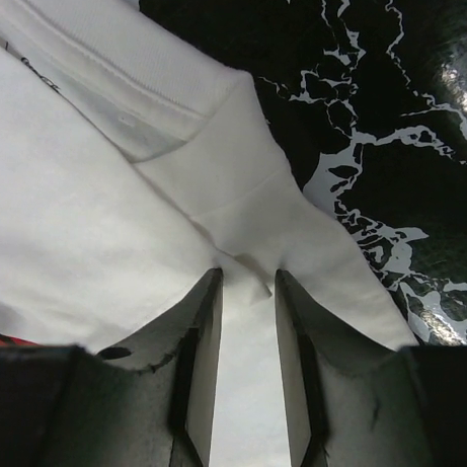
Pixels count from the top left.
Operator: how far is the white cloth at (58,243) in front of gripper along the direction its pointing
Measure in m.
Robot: 0.025 m
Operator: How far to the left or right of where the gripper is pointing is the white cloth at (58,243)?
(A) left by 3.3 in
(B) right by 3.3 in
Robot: A
